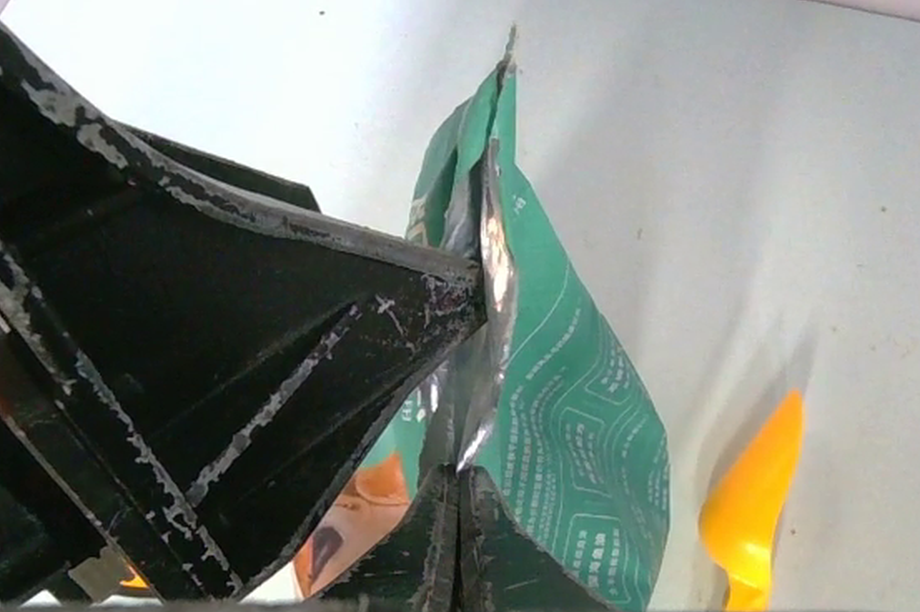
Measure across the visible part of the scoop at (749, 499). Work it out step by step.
Physical size ≈ 4.0 cm
Edge pixels: (712, 491), (782, 506)
Size in pixels = √((782 - 712)² + (506 - 491)²) = 72 px
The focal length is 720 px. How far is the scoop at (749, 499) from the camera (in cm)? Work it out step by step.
Distance from the camera = focal length × physical size / size in pixels = 720 × 4.0 / 72 = 40.0 cm
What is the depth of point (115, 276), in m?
0.090
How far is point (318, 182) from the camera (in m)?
0.572
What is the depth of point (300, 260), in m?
0.109
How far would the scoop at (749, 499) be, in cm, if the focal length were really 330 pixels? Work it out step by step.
Distance from the camera = focal length × physical size / size in pixels = 330 × 4.0 / 72 = 18.3 cm
